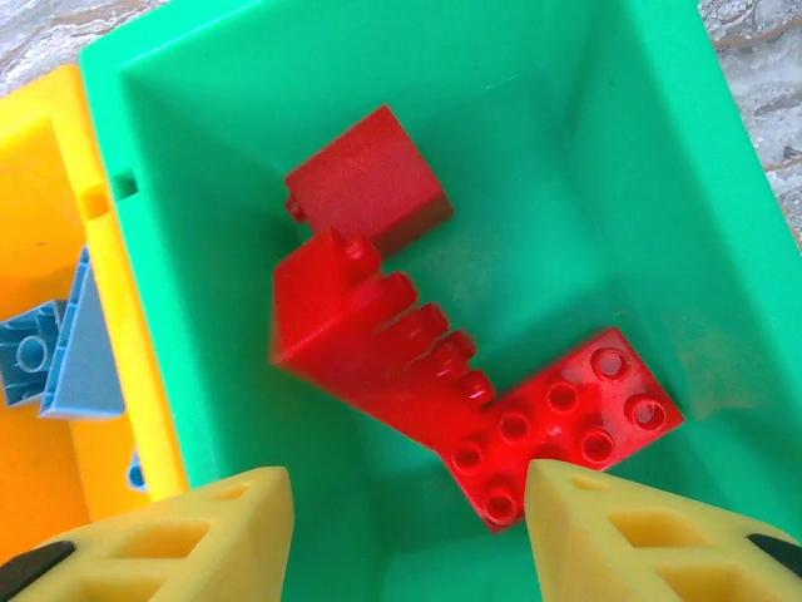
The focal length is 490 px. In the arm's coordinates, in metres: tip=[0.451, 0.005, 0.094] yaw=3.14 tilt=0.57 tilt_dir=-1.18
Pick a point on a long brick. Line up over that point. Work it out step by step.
Long brick: at (364, 339)
Going straight down, the gripper lands at: (447, 437)
Error right in the picture ≈ -0.012 m
Error up in the picture ≈ 0.028 m
Picture right, in the arm's axes = (cos(yaw), sin(yaw)) = (cos(3.14), sin(3.14)) = (-1.000, 0.002)
Picture up, in the arm's axes = (-sin(yaw), cos(yaw)) = (-0.002, -1.000)
Move = error right × picture right + error up × picture up = -0.012 × (-1.000, 0.002) + 0.028 × (-0.002, -1.000) = (0.012, -0.028) m
Goal = tip + move = (0.451, 0.005) + (0.012, -0.028) = (0.463, -0.023) m
Length of the move = √(0.012² + (-0.028)²) = 0.030 m
Lined up already (within 0.02 m)? 0.030 ≥ 0.02, so no
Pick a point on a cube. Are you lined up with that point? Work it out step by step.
Cube: at (370, 188)
Going straight down, the gripper lands at: (447, 437)
Error right in the picture ≈ -0.018 m
Error up in the picture ≈ 0.071 m
Picture right, in the arm's axes = (cos(yaw), sin(yaw)) = (cos(3.14), sin(3.14)) = (-1.000, 0.002)
Picture up, in the arm's axes = (-sin(yaw), cos(yaw)) = (-0.002, -1.000)
Move = error right × picture right + error up × picture up = -0.018 × (-1.000, 0.002) + 0.071 × (-0.002, -1.000) = (0.018, -0.071) m
Goal = tip + move = (0.451, 0.005) + (0.018, -0.071) = (0.469, -0.066) m
Length of the move = √(0.018² + (-0.071)²) = 0.073 m
Lined up (within 0.02 m)? 0.073 ≥ 0.02, so no
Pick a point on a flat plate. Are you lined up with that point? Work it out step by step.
Flat plate: at (577, 415)
Going straight down, the gripper lands at: (447, 437)
Error right in the picture ≈ 0.037 m
Error up in the picture ≈ 0.005 m
Picture right, in the arm's axes = (cos(yaw), sin(yaw)) = (cos(3.14), sin(3.14)) = (-1.000, 0.002)
Picture up, in the arm's axes = (-sin(yaw), cos(yaw)) = (-0.002, -1.000)
Move = error right × picture right + error up × picture up = 0.037 × (-1.000, 0.002) + 0.005 × (-0.002, -1.000) = (-0.037, -0.005) m
Goal = tip + move = (0.451, 0.005) + (-0.037, -0.005) = (0.414, 0.000) m
Length of the move = √((-0.037)² + (-0.005)²) = 0.037 m
Lined up (within 0.02 m)? 0.037 ≥ 0.02, so no
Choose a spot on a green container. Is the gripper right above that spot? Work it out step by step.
Green container: at (627, 152)
Going straight down, the gripper lands at: (447, 437)
Error right in the picture ≈ 0.048 m
Error up in the picture ≈ 0.069 m
Picture right, in the arm's axes = (cos(yaw), sin(yaw)) = (cos(3.14), sin(3.14)) = (-1.000, 0.002)
Picture up, in the arm's axes = (-sin(yaw), cos(yaw)) = (-0.002, -1.000)
Move = error right × picture right + error up × picture up = 0.048 × (-1.000, 0.002) + 0.069 × (-0.002, -1.000) = (-0.048, -0.069) m
Goal = tip + move = (0.451, 0.005) + (-0.048, -0.069) = (0.403, -0.064) m
Length of the move = √((-0.048)² + (-0.069)²) = 0.084 m
Lined up (within 0.02 m)? 0.084 ≥ 0.02, so no
